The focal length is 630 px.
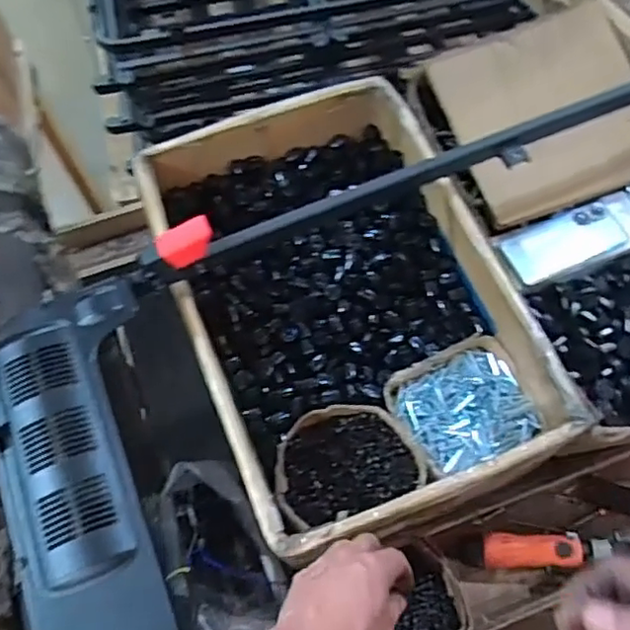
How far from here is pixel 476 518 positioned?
0.795m

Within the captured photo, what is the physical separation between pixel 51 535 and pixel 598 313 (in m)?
0.686

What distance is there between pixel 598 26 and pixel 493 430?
23.00 inches

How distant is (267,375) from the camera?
819 millimetres

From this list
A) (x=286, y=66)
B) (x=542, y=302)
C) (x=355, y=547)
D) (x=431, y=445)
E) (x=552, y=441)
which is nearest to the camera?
(x=355, y=547)

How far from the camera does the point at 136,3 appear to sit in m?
1.857

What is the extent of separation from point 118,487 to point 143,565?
0.236ft

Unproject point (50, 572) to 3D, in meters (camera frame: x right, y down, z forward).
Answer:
(-0.228, 0.222, 0.543)

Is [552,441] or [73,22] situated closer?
[552,441]

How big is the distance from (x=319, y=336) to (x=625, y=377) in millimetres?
388

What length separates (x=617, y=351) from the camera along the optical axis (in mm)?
806

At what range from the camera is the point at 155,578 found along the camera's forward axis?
0.531 meters

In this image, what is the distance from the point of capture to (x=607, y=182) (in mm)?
856

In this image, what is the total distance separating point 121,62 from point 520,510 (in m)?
1.287

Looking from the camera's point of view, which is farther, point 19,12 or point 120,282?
point 19,12

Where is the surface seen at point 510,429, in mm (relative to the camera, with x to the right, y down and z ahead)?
(227, 133, 731)

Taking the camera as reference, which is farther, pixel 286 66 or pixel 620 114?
pixel 286 66

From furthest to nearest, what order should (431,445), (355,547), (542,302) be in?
(542,302), (431,445), (355,547)

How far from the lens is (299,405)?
776mm

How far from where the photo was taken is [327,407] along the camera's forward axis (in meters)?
0.755

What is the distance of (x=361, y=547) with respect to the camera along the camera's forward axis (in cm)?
54.6

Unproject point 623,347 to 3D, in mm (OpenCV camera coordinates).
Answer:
(396, 42, 808)

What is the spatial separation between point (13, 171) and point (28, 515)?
46.7 centimetres
